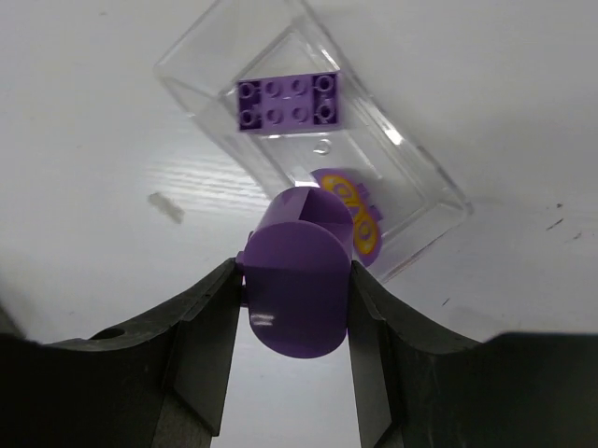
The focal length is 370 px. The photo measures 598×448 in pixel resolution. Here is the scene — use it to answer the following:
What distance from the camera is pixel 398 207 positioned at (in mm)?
237

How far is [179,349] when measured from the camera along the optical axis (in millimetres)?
77

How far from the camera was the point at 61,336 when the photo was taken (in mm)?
295

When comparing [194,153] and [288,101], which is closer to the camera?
[288,101]

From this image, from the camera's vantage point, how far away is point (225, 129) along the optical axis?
0.251 meters

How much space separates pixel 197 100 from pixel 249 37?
55 millimetres

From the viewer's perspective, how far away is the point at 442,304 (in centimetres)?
23.9

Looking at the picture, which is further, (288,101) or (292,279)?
(288,101)

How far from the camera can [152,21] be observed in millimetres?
251

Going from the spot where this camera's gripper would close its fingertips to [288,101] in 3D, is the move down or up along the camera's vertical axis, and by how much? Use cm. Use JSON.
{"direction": "up", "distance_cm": 9.0}

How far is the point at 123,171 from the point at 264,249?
193 millimetres

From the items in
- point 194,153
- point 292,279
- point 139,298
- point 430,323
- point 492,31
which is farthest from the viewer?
point 139,298

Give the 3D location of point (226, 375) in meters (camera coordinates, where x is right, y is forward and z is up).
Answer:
(-0.027, 0.120, -0.051)

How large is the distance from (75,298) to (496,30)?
0.352 m

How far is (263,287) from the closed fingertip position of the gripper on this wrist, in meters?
0.022

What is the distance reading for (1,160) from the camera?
28.6 cm

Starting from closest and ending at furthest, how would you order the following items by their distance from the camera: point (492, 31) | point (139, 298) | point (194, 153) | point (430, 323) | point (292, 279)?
point (430, 323)
point (292, 279)
point (492, 31)
point (194, 153)
point (139, 298)

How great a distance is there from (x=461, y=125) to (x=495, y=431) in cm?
21.8

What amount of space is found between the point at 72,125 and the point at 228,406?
0.242 meters

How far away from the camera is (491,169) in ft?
0.736

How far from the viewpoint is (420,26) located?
222mm

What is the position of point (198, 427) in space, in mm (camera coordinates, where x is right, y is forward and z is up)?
(-27, 91, -52)

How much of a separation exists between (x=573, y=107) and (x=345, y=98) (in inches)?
5.29

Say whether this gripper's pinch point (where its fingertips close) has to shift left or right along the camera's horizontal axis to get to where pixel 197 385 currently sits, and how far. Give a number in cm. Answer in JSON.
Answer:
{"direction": "left", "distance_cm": 2.1}

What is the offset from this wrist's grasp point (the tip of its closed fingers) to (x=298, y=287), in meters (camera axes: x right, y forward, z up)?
(0.003, -0.021, -0.004)

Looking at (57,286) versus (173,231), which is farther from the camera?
(57,286)

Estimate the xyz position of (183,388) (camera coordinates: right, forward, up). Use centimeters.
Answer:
(-2.7, 7.9, -3.7)
